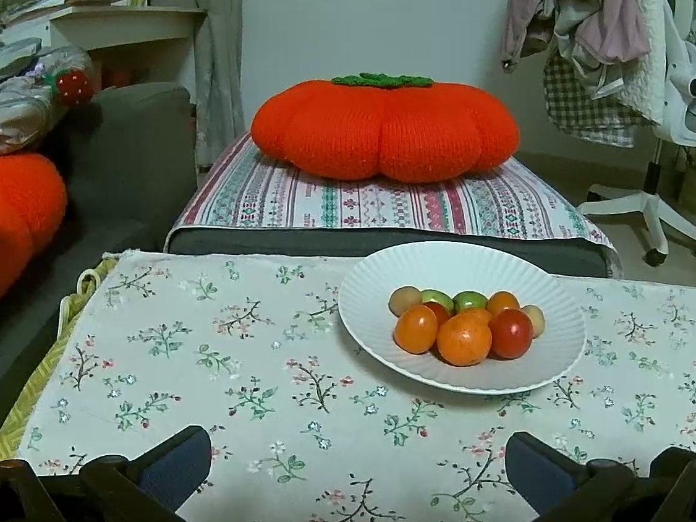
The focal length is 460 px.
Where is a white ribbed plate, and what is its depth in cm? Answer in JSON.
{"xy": [452, 268], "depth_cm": 45.8}
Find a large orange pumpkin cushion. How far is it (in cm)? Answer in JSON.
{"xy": [23, 192], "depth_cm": 37.4}
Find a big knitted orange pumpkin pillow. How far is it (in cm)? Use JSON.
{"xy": [346, 128], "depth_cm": 49.9}
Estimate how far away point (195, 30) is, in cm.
152.8
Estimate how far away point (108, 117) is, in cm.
48.8
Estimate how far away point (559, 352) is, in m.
0.347
